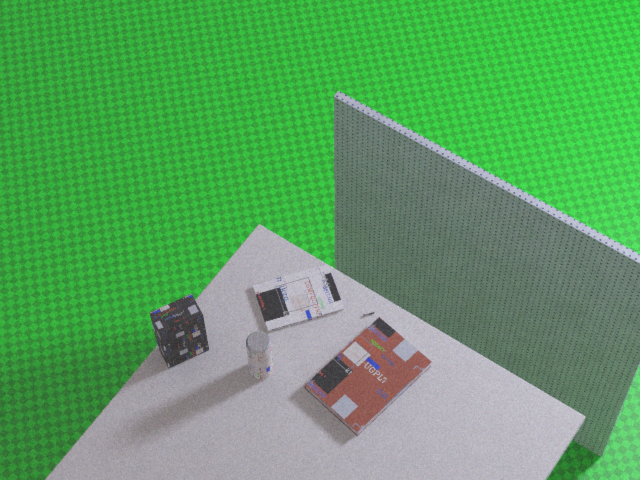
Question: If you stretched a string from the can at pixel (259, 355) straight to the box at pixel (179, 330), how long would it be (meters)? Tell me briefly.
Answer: Close to 0.18m.

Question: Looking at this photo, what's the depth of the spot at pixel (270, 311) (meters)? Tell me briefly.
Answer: Close to 3.19m.

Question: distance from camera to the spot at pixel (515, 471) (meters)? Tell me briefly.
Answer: Depth: 2.99m.

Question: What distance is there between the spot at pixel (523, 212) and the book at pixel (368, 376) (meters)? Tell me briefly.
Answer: Roughly 0.53m in a straight line.

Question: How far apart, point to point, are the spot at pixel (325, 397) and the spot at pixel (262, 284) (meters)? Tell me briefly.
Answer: approx 0.32m

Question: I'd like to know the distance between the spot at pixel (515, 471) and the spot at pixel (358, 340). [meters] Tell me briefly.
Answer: Approximately 0.44m.

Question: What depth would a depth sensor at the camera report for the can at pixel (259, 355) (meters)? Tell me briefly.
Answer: 3.01m from the camera.

